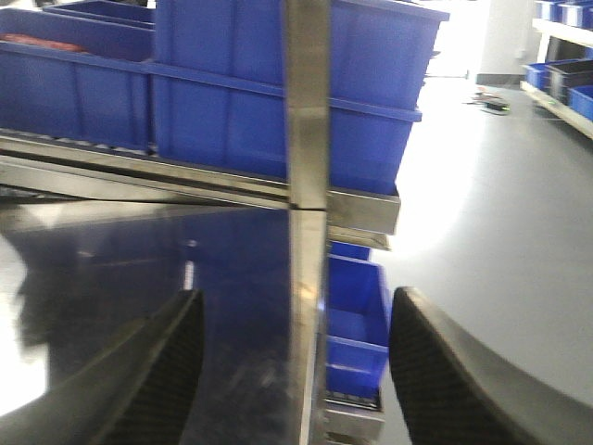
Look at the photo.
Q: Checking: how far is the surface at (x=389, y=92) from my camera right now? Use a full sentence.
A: The camera is separated from the surface at (x=389, y=92) by 0.754 m.
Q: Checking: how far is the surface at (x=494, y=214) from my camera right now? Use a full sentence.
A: The camera is separated from the surface at (x=494, y=214) by 2.391 m.
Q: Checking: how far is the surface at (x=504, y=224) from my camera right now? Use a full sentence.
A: The camera is separated from the surface at (x=504, y=224) by 2.305 m.
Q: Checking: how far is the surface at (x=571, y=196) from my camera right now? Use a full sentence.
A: The camera is separated from the surface at (x=571, y=196) by 2.564 m.
